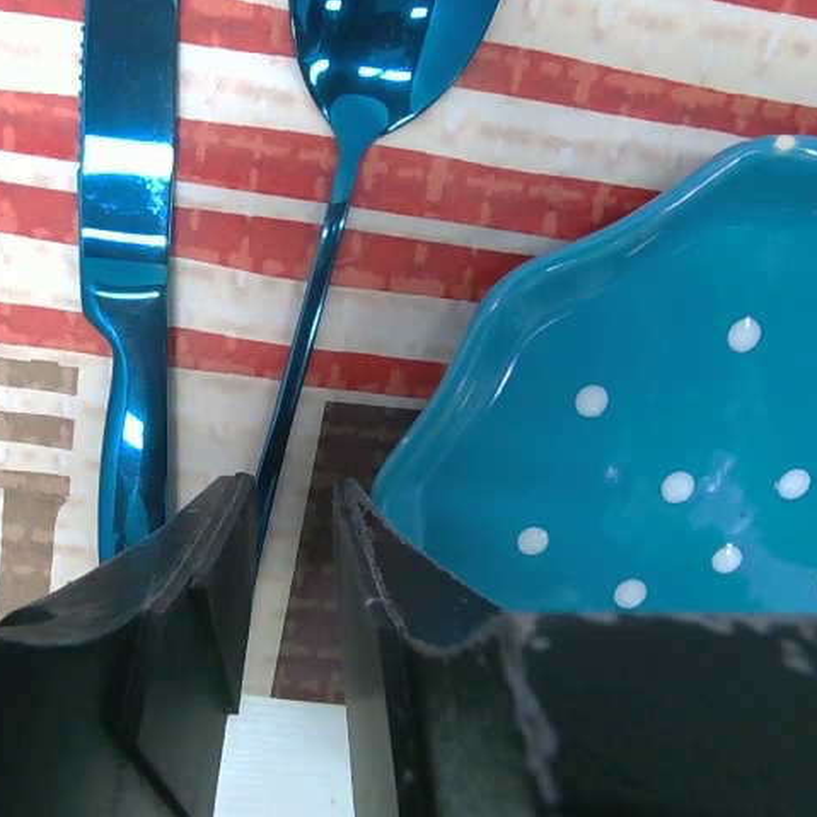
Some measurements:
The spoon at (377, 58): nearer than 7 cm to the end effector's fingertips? Nope
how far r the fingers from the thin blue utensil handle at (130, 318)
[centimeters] Roughly 5.1 cm
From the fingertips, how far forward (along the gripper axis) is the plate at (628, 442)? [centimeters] Roughly 1.4 cm
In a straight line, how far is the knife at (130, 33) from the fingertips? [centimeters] Roughly 9.9 cm
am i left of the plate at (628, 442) Yep
